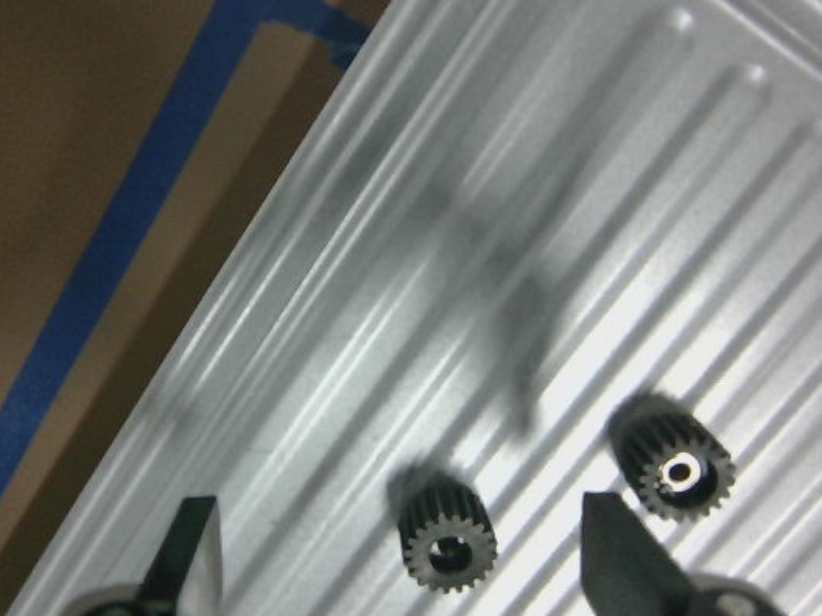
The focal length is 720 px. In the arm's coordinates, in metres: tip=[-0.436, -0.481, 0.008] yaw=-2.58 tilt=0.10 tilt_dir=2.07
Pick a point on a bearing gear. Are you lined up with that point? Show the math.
Bearing gear: pixel (674, 464)
Spot straight below the gripper: (398, 520)
Error right in the picture ~ 0.061 m
Error up in the picture ~ 0.014 m
Picture right, in the arm's axes = (cos(yaw), sin(yaw)) = (cos(-2.58), sin(-2.58)) = (-0.846, -0.533)
Picture up, in the arm's axes = (-sin(yaw), cos(yaw)) = (0.533, -0.846)
Move = error right * picture right + error up * picture up = 0.061 * (-0.846, -0.533) + 0.014 * (0.533, -0.846) = (-0.044, -0.044) m
Target = tip + move = (-0.436, -0.481) + (-0.044, -0.044) = (-0.480, -0.525) m
Length of the move = sqrt((-0.044)**2 + (-0.044)**2) = 0.062 m
Lined up (within 0.02 m)? 0.062 >= 0.02, so no
